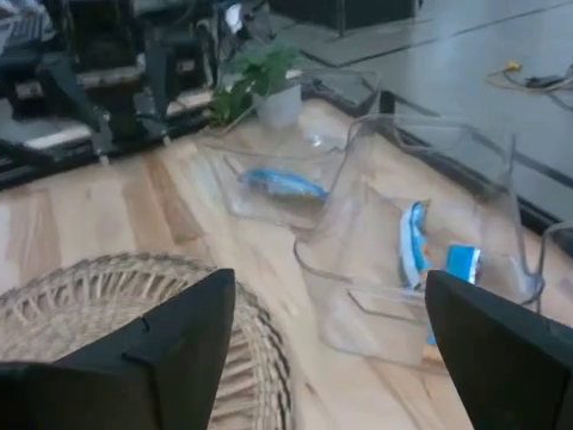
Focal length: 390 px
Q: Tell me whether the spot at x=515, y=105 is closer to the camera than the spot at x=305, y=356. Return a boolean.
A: False
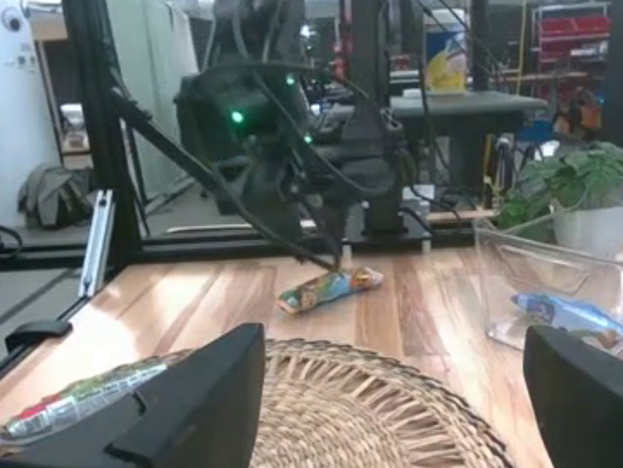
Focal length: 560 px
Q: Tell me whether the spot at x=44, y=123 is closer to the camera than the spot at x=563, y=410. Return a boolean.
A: False
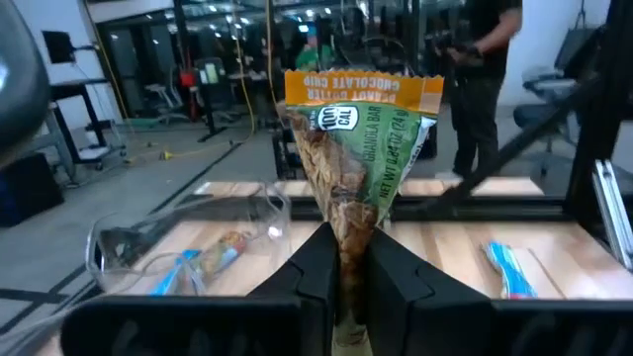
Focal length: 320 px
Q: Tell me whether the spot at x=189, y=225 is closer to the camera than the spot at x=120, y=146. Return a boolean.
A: True
